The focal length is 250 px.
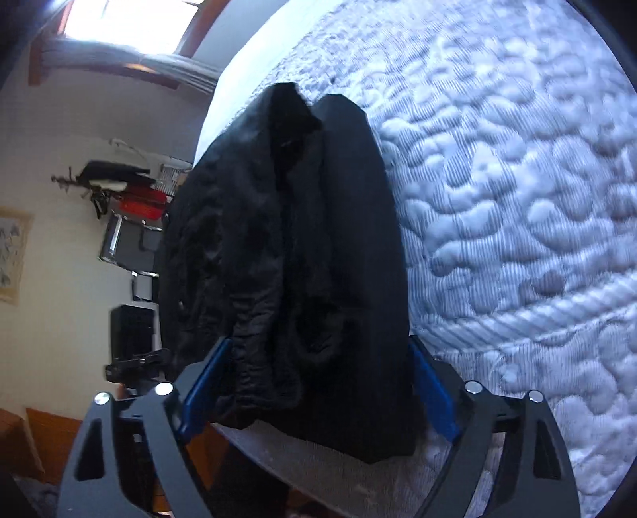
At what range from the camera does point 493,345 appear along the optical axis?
88 millimetres

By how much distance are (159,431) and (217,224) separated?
0.127 metres

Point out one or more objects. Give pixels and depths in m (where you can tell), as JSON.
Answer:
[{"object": "window", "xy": [127, 24]}, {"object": "pale quilted cover", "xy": [517, 199], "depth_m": 0.081}, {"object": "pants", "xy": [287, 255], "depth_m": 0.124}]

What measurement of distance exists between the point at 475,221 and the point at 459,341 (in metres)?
0.059

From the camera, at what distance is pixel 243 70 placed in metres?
0.714

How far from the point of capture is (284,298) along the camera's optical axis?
0.395 ft

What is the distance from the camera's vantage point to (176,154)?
2188 millimetres

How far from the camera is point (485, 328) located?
0.092 metres

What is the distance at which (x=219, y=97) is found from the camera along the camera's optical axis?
0.901m

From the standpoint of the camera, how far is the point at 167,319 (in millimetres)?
223

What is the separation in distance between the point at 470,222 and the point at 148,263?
2.231 metres

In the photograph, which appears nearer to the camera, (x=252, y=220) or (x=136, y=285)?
(x=252, y=220)

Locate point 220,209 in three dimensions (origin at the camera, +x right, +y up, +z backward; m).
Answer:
(-0.061, 0.038, -0.140)

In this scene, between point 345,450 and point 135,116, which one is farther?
point 135,116

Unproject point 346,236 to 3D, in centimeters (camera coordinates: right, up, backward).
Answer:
(1.3, 1.7, -11.4)

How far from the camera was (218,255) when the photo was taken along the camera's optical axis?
0.479 feet

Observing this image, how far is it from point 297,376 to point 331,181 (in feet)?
0.325

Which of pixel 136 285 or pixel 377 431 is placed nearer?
pixel 377 431
